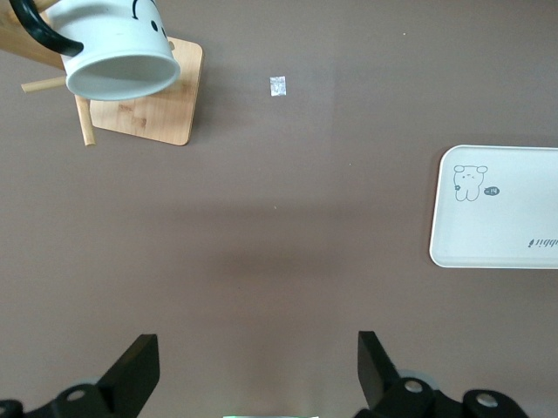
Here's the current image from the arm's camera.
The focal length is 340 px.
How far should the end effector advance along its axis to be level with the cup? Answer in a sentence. Moving straight along its axis, the tool tip reaches the level of the cup after 4.3 in.
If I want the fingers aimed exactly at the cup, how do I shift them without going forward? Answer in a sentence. To aim the arm at the cup, jog it 4.8 in left and 7.2 in up.
